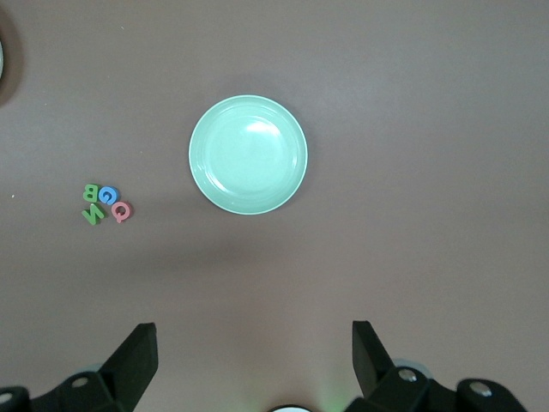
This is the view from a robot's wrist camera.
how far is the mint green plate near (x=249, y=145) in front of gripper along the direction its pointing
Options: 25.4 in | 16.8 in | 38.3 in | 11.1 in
16.8 in

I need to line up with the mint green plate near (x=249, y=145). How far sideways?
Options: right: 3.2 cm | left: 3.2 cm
left: 3.2 cm

